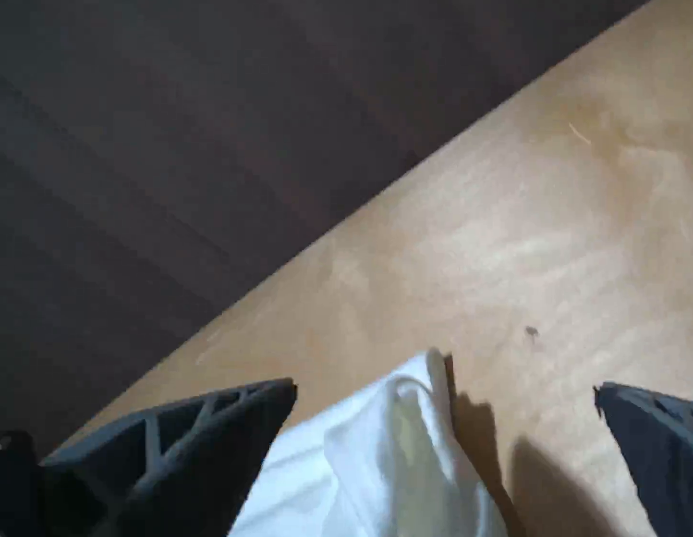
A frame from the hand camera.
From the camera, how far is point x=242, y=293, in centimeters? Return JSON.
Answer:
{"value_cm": 120.5}
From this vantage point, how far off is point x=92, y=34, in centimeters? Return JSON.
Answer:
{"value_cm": 79.2}
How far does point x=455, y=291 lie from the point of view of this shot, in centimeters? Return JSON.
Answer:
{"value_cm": 23.8}
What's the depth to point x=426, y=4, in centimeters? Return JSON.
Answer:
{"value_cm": 70.8}
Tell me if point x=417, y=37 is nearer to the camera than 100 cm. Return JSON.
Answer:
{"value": true}
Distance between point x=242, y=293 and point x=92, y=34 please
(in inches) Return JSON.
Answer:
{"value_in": 25.3}
